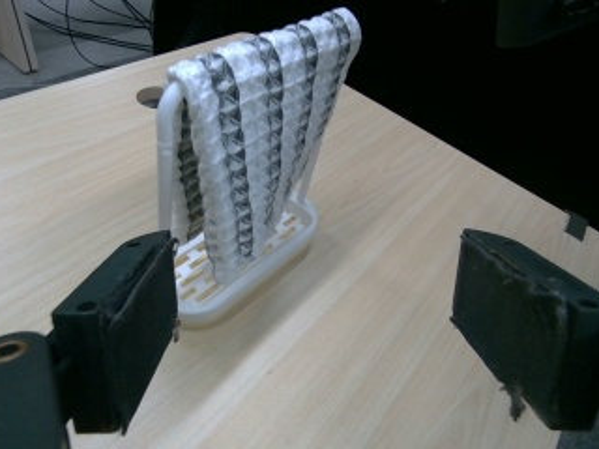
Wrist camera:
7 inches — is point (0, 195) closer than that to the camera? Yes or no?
No

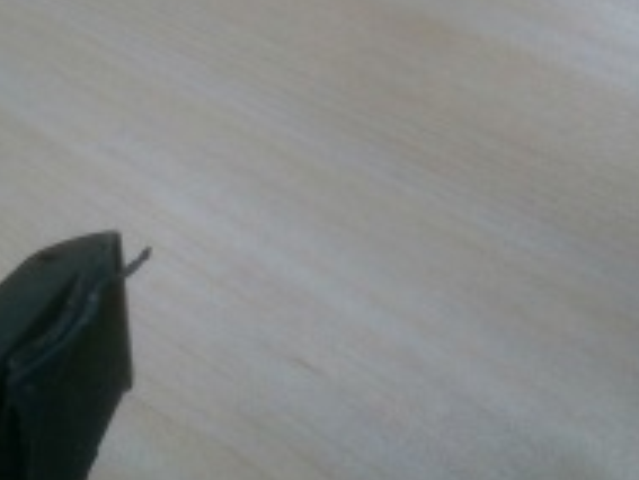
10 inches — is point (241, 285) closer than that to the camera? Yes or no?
Yes

